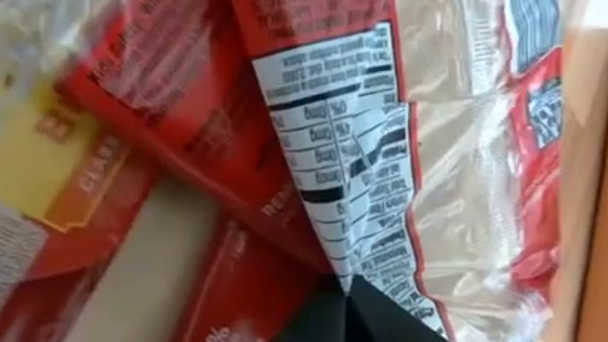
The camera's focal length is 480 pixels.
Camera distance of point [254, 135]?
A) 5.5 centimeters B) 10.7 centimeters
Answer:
B) 10.7 centimeters
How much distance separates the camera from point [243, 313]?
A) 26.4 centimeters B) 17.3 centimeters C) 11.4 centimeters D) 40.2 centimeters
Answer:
C) 11.4 centimeters
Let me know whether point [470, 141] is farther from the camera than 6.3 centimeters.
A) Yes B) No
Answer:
A) Yes
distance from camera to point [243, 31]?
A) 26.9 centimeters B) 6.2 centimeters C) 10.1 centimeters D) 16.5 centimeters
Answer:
C) 10.1 centimeters
